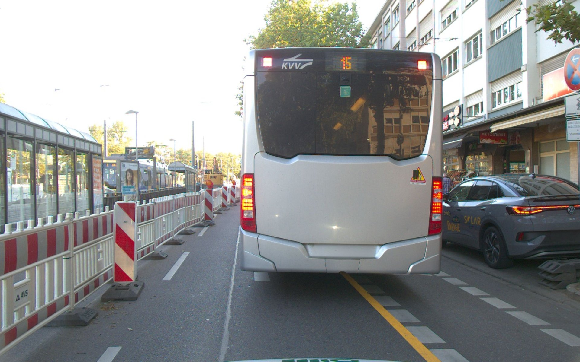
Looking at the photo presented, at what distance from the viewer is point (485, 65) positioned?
22.6 meters

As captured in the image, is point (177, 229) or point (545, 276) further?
point (177, 229)

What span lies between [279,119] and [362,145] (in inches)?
40.7

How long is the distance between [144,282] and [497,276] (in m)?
5.63

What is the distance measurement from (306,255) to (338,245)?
408 millimetres

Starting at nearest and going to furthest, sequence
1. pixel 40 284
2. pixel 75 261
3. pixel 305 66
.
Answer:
pixel 40 284, pixel 75 261, pixel 305 66

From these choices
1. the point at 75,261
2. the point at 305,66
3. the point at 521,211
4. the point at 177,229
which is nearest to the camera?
the point at 75,261

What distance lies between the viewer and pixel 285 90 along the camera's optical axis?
5.85 m

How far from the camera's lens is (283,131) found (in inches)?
229

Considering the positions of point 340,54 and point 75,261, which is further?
point 340,54

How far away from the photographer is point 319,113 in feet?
19.2

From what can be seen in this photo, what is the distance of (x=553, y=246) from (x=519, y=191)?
102cm

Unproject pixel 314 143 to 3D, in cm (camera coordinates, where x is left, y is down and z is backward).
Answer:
(-23, -39, -584)

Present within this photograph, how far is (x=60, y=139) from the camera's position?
12.2 meters

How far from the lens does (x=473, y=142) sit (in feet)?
80.9

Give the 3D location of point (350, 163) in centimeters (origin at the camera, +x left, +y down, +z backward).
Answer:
(-66, -16, -581)

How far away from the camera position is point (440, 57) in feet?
19.5

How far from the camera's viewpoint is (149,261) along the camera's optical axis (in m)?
9.00

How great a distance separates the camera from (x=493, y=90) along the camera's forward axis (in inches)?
878

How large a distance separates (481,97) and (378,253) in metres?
20.8

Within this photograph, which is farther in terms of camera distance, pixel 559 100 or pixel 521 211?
pixel 559 100

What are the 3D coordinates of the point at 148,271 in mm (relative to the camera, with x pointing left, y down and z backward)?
(2433, 1486, -8127)

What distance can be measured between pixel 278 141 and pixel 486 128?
14.9 metres
